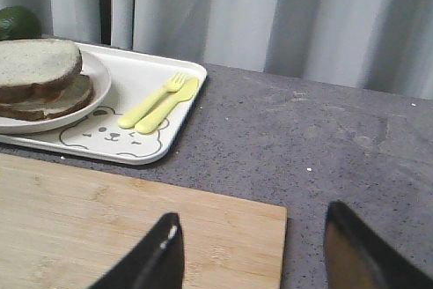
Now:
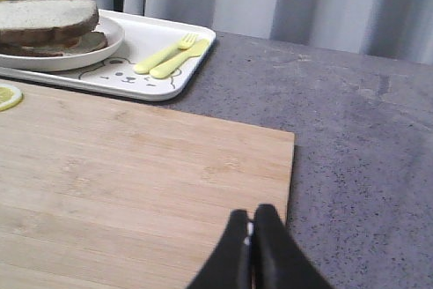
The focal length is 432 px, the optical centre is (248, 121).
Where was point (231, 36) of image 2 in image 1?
[224, 70]
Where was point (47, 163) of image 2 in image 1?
[17, 267]
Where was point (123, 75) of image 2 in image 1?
[107, 131]
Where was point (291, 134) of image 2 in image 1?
[283, 209]
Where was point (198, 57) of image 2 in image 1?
[187, 102]
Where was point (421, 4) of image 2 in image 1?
[421, 37]
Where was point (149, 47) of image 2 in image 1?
[137, 88]
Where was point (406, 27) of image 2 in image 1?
[405, 59]
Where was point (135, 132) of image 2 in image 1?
[115, 217]
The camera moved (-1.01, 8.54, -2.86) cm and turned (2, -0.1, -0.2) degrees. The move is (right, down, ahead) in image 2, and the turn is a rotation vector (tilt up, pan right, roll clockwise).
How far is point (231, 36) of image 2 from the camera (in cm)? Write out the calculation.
Same point in image 1: (224, 70)
Lens distortion: small
With the camera's turn undone = (224, 70) rotated by (-2, 0.1, 0.2) degrees = (225, 85)
Shift in y = 85 - 36 = 49 px
Pixels from centre = 85 - 121 = -36 px
Depth = (focal length * move down - pixels from centre * move ahead) / shift = (432 * 8.54 - (-36) * (-2.86)) / 49 = (3689.28 - 102.96) / 49 = 3586.32 / 49 = 73.2 cm
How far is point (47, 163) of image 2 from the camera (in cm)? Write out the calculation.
Same point in image 1: (17, 267)
Lens distortion: small
With the camera's turn undone = (17, 267) rotated by (-2, 0.1, 0.2) degrees = (15, 283)
Shift in y = 283 - 163 = 120 px
Pixels from centre = 283 - 121 = 162 px
Depth = (focal length * move down - pixels from centre * move ahead) / shift = (432 * 8.54 - 162 * (-2.86)) / 120 = (3689.28 - (-463.32)) / 120 = 4152.6 / 120 = 34.6 cm
